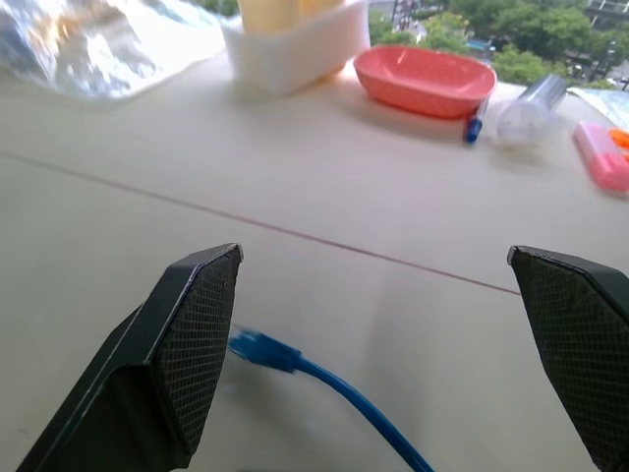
Operator: For this image, is the point at (135, 340) less than 35 mm away from the camera? Return a boolean.
Robot: False
Operator: For this image, is the point at (85, 42) less than 890 mm away from the camera? Return a boolean.
Robot: True
Operator: For this image, is the point at (431, 439) less than 300 mm away from the camera? Return a boolean.
Robot: True
Operator: For this image, is the point at (582, 151) less than 200 mm away from the camera? Return a boolean.
Robot: False
Operator: For this image, is the point at (610, 318) less than 30 mm away from the camera? Return a boolean.
Robot: False
Operator: For this image, is the point at (595, 161) less than 610 mm away from the camera? Return a boolean.
Robot: True
